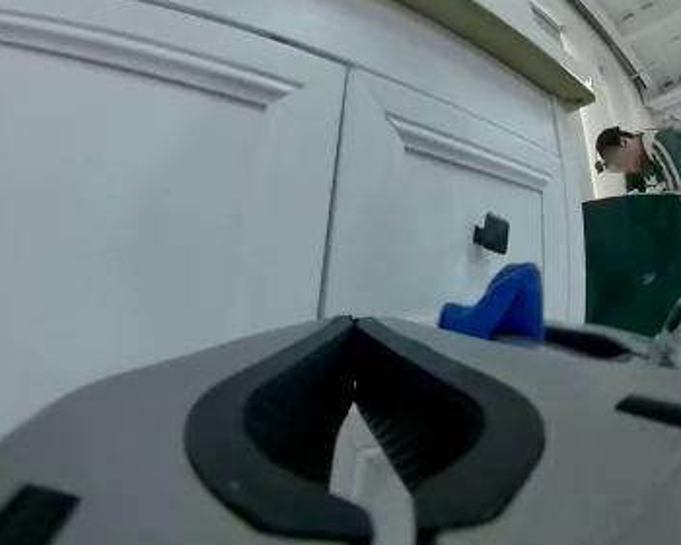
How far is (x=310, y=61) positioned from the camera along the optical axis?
16.4cm

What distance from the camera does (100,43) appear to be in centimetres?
11.2

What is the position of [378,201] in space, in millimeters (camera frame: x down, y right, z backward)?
(-47, 26, -194)

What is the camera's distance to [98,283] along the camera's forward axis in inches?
5.42

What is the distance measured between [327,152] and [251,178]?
0.05 m

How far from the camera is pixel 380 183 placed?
19.3 cm

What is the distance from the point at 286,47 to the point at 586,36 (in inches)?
131.60

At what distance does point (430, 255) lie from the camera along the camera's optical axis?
22.0 cm

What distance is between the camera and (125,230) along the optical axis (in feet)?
0.46

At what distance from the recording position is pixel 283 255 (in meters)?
0.17

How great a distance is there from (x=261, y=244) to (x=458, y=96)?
8.44 inches

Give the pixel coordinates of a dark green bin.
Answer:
(662, 257)

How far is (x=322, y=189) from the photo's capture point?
17.8 centimetres

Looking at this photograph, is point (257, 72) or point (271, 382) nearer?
point (271, 382)

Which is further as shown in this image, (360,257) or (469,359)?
(360,257)

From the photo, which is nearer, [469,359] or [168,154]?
[469,359]

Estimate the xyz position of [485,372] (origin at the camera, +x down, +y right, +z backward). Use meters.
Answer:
(0.028, 0.037, -0.075)

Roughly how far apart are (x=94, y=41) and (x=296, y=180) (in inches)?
6.18
